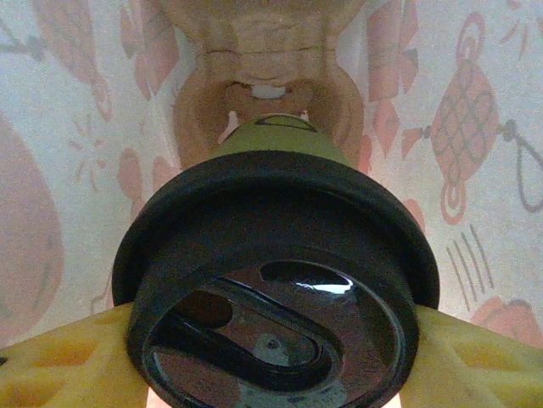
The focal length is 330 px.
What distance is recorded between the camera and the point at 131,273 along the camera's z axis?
0.087 metres

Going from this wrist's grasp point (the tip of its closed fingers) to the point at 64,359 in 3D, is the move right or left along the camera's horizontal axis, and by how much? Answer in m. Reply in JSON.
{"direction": "left", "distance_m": 0.045}

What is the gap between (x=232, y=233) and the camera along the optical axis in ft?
0.223

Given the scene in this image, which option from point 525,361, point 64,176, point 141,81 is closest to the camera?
point 525,361

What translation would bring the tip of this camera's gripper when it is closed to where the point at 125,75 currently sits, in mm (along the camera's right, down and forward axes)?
(-60, -86, 41)

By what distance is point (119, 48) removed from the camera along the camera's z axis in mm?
131

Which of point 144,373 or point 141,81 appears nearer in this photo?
point 144,373

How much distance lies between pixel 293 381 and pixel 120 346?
4.4 cm

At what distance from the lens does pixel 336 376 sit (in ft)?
0.276

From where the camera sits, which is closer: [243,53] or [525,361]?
[525,361]

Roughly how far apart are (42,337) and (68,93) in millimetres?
64

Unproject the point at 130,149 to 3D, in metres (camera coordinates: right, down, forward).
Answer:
(-0.057, -0.022, 0.135)

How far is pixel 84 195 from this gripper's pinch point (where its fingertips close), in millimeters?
67

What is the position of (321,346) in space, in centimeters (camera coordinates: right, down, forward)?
(1.3, 3.4, 8.0)

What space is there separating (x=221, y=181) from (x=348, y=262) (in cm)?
3.2

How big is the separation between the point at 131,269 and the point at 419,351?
0.074 metres

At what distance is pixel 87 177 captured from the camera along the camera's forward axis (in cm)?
10.0

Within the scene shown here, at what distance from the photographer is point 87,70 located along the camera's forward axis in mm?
105

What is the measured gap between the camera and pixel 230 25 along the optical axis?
0.163 meters

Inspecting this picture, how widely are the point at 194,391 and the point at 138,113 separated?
0.380 ft

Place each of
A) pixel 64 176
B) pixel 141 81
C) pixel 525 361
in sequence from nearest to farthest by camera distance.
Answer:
1. pixel 525 361
2. pixel 64 176
3. pixel 141 81

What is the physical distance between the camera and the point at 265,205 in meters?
0.073

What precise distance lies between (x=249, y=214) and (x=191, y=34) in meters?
0.134

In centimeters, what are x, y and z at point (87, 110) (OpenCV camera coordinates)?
(-5.6, -2.9, 10.3)

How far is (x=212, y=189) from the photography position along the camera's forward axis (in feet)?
0.247

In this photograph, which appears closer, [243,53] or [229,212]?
[229,212]

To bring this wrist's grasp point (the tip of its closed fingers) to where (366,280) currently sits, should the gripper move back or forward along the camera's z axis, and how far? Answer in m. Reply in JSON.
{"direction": "back", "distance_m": 0.027}
